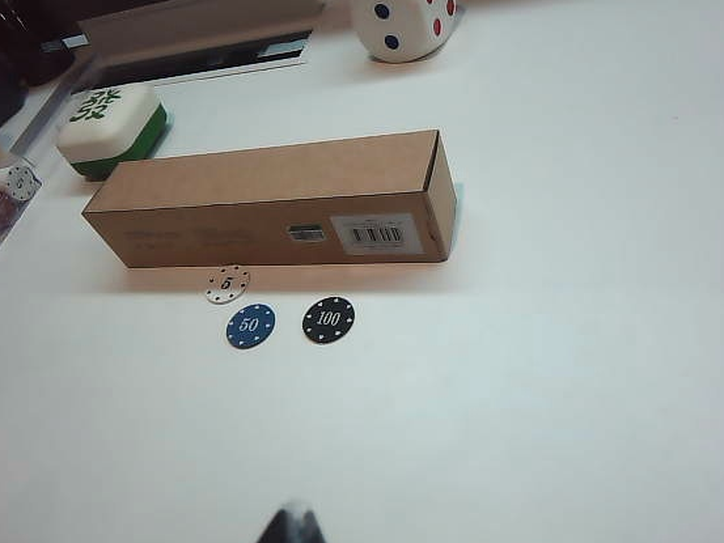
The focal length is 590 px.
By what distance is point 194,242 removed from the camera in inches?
18.71

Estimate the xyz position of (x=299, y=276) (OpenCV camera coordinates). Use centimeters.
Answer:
(-4.8, 0.4, 45.7)

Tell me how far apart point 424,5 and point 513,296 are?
0.319 meters

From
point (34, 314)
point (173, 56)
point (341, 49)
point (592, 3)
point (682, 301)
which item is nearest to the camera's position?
point (682, 301)

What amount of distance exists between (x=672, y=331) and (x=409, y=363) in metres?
0.151

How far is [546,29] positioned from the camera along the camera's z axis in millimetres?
569

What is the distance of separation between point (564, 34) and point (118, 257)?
450 mm

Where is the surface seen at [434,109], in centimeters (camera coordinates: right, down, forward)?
(6.5, -14.7, 54.4)

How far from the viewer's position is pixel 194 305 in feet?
1.543

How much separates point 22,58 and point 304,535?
0.825 meters

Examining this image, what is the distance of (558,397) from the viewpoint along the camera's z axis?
335 millimetres

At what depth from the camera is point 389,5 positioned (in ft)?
1.855

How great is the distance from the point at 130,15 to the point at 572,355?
73.9 cm

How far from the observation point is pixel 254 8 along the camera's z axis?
75.0cm

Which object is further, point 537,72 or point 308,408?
point 537,72

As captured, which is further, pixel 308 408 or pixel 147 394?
pixel 147 394

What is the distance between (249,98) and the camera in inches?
25.90

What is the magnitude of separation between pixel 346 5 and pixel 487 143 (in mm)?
347

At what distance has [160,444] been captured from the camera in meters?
0.394

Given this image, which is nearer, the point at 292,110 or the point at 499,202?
the point at 499,202

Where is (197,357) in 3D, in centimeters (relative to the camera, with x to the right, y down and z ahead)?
(-12.1, 6.4, 43.5)

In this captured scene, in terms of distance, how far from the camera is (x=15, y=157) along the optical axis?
736 mm

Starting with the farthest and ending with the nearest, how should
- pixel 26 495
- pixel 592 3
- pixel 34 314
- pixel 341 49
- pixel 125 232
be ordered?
pixel 341 49 → pixel 592 3 → pixel 34 314 → pixel 125 232 → pixel 26 495
